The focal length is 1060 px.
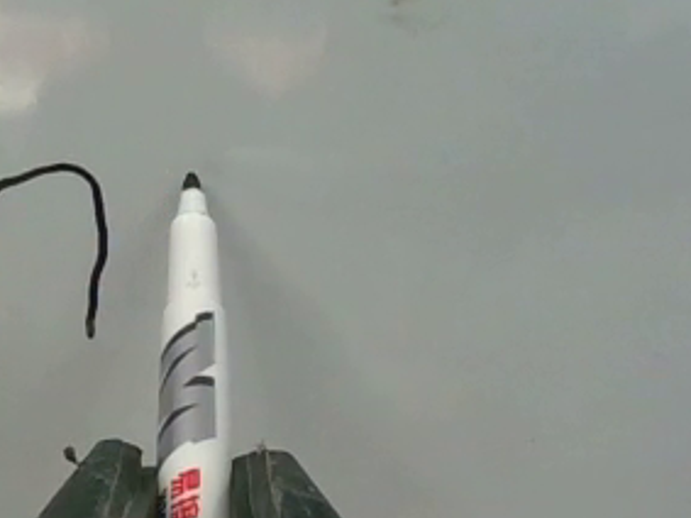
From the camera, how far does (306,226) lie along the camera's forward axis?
0.191 metres

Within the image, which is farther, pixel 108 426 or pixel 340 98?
pixel 108 426

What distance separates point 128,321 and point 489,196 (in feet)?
0.234

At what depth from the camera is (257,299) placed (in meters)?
0.197

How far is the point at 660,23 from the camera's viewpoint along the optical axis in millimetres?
174

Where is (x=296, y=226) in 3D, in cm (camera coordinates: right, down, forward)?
(-0.9, -0.6, 19.2)

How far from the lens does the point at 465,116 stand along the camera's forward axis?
0.182 metres

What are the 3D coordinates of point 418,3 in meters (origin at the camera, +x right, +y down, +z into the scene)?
(0.011, -0.041, 0.176)

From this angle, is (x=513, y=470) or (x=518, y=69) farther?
(x=513, y=470)

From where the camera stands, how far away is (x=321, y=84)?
7.16 inches

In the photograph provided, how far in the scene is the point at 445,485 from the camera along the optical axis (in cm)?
20.8

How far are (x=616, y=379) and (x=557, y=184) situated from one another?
3.9 cm

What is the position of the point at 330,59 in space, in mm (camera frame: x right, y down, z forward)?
(-3, -33, 181)

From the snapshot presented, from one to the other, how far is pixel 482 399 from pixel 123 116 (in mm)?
84

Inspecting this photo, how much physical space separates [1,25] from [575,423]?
0.126 meters

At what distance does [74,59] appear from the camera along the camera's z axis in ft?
0.604

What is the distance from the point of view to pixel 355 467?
20.9cm

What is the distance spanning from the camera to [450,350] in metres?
0.198

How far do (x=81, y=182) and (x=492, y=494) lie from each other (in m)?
0.099

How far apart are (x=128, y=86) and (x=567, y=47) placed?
0.241 feet

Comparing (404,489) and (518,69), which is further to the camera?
(404,489)
